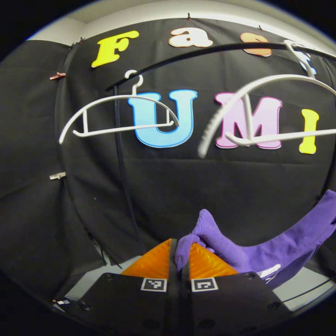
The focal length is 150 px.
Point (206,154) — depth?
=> 66.9cm
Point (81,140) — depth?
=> 77.2cm
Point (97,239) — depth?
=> 95.6cm
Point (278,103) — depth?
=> 55.2cm
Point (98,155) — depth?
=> 78.7cm
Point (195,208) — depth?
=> 76.2cm
